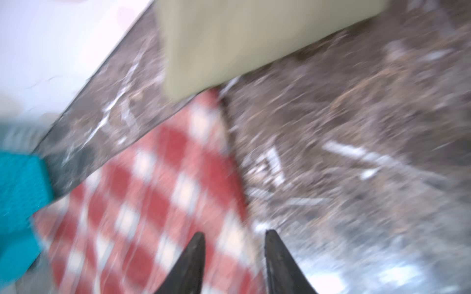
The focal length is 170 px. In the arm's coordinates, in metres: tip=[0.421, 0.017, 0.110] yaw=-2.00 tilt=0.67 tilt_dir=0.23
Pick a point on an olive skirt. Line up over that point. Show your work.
Olive skirt: at (254, 38)
Spot straight below the gripper: (272, 199)
Gap right in the picture ≈ -0.007 m
Gap up in the picture ≈ 0.153 m
Picture right, in the arm's axes = (cos(yaw), sin(yaw)) = (cos(-2.00), sin(-2.00)) = (-0.416, -0.909)
Picture up, in the arm's axes = (-sin(yaw), cos(yaw)) = (0.909, -0.416)
Move = gap right × picture right + gap up × picture up = -0.007 × (-0.416, -0.909) + 0.153 × (0.909, -0.416) = (0.142, -0.057) m
New position = tip + move = (0.421, 0.017) + (0.142, -0.057) = (0.563, -0.040) m
Length of the move = √(0.142² + (-0.057)²) = 0.153 m
Lined up before the move (within 0.02 m)? 0.153 ≥ 0.02, so no
